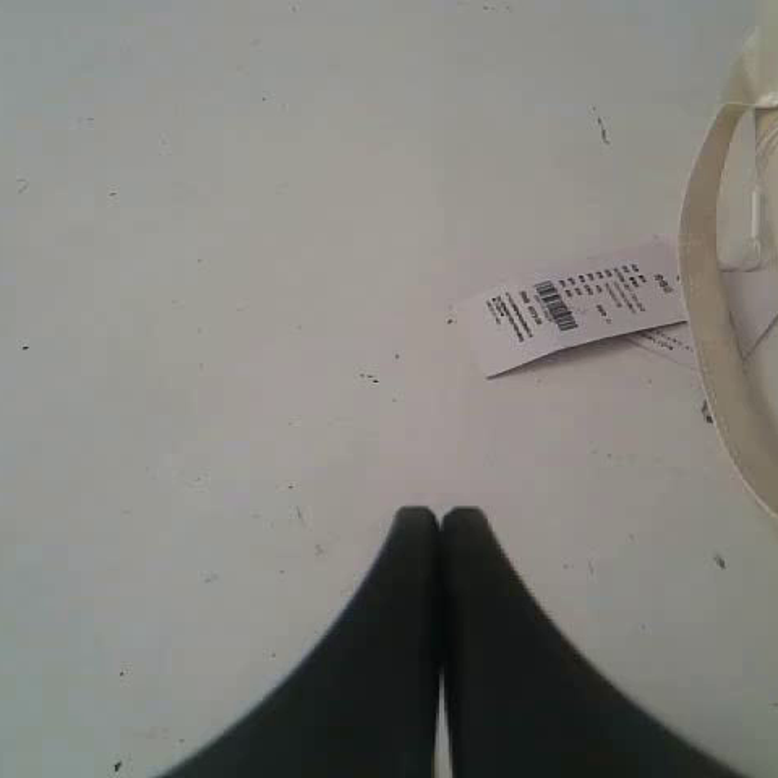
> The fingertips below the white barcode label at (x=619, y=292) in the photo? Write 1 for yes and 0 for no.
1
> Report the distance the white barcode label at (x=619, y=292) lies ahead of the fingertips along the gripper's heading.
roughly 24.4 cm
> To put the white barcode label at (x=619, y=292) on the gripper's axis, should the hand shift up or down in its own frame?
down
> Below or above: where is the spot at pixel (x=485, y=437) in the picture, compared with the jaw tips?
above
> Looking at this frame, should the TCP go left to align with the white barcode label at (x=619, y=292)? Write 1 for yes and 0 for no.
0
